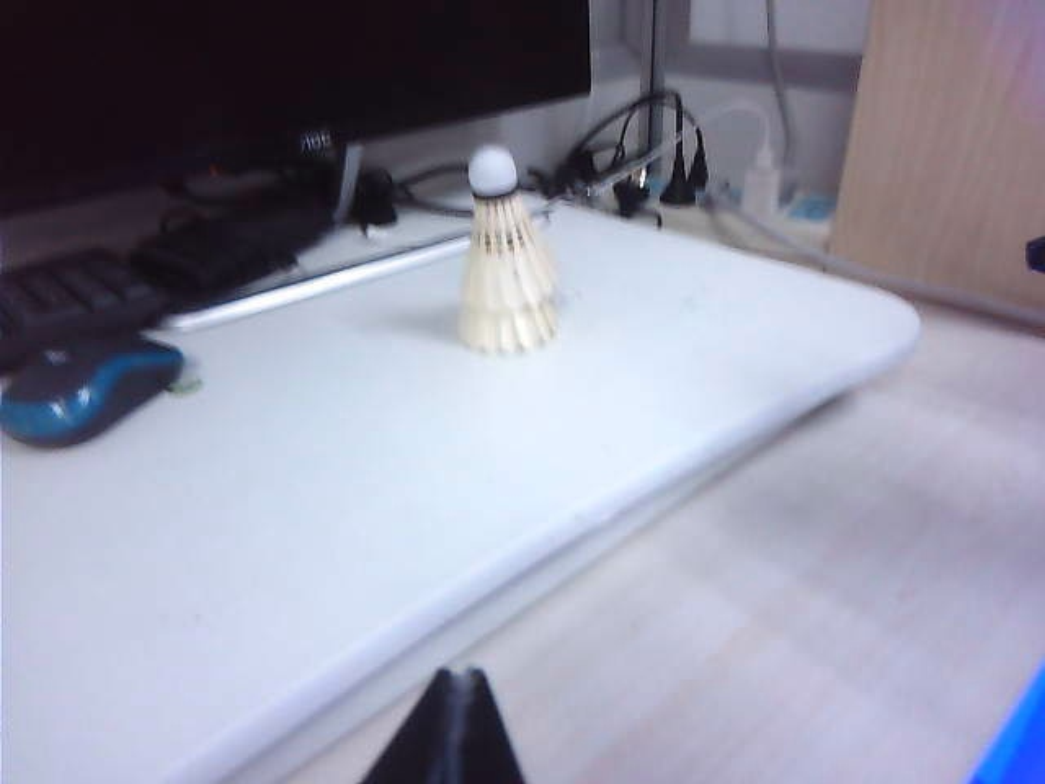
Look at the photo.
What gripper opening do I need for the shuttlecock? Answer in cm.
Answer:
Approximately 4 centimetres.
How long would the shuttlecock be if I held it up to a ruler? Answer in cm.
Answer:
Approximately 11 centimetres.
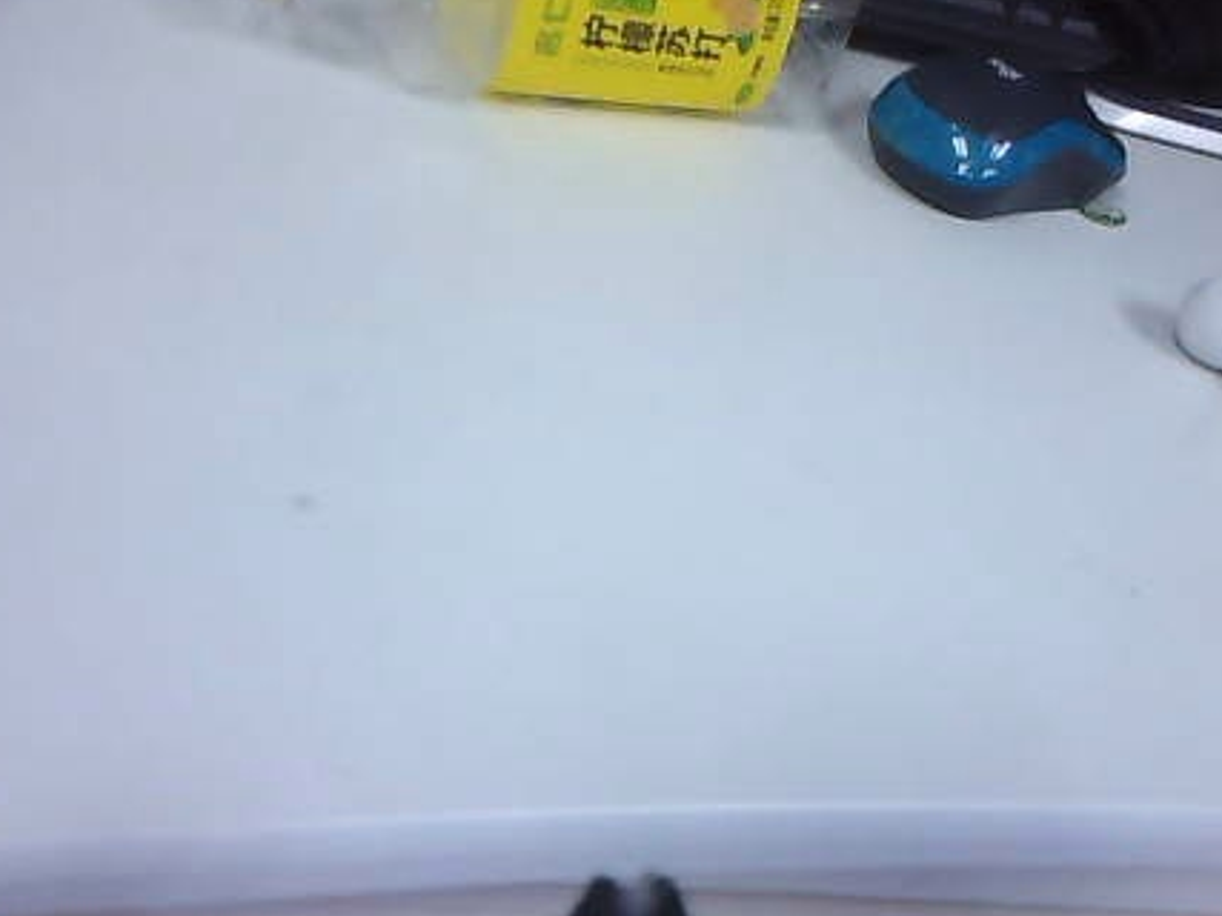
What gripper opening do I need for the blue mouse? Answer in cm.
Answer:
Approximately 5 centimetres.
